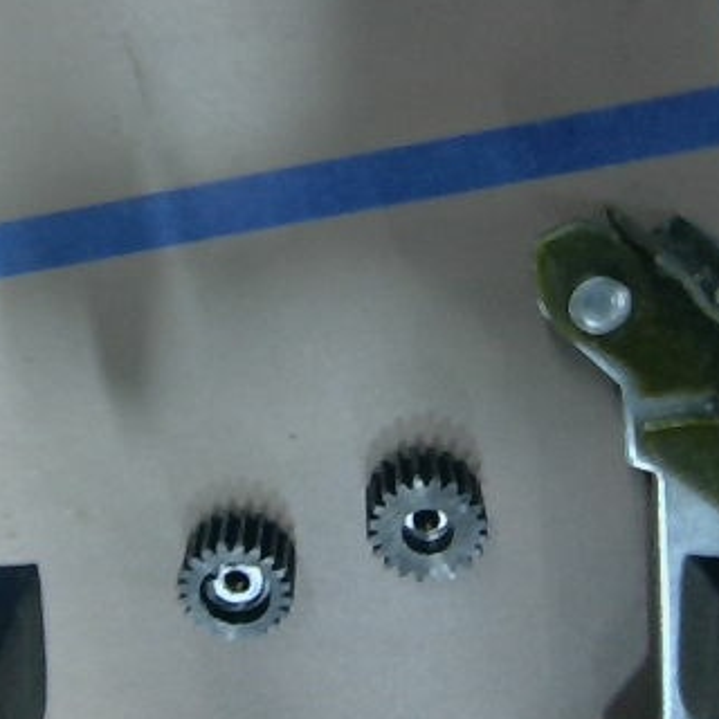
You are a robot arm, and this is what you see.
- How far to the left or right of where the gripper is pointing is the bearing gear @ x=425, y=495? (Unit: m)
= 0.015 right
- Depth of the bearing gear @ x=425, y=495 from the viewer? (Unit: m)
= 0.187
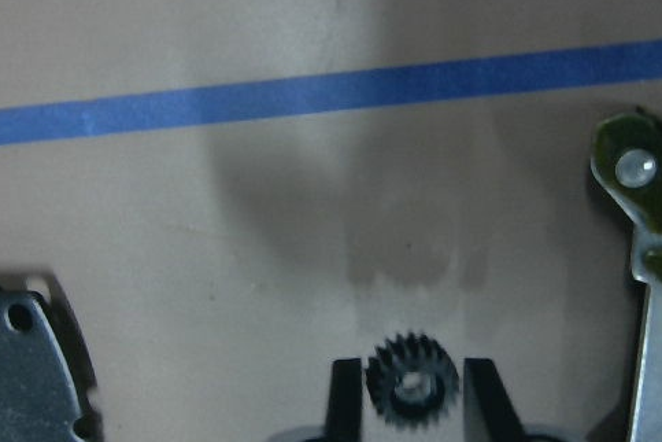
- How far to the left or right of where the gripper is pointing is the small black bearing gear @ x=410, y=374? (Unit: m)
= 0.001 left
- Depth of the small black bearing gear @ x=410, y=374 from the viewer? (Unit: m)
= 0.157
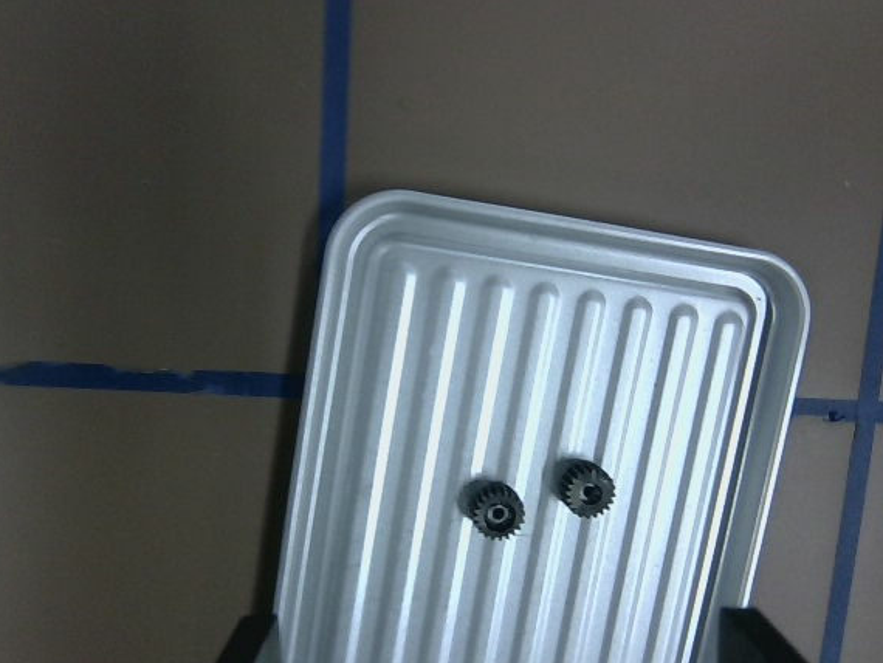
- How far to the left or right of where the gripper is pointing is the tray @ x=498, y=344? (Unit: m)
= 0.011 right
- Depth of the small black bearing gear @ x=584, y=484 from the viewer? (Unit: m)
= 0.294
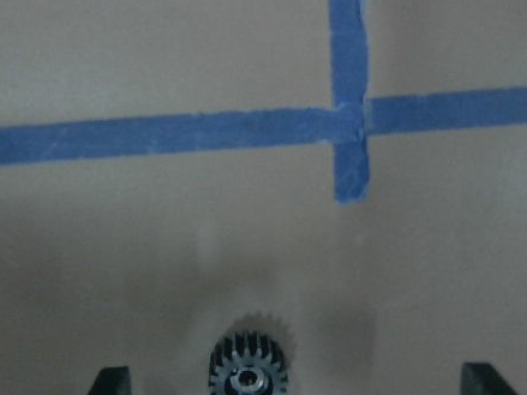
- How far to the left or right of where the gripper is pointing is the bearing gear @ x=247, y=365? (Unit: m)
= 0.013 left
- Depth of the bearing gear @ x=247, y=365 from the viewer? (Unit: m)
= 0.155
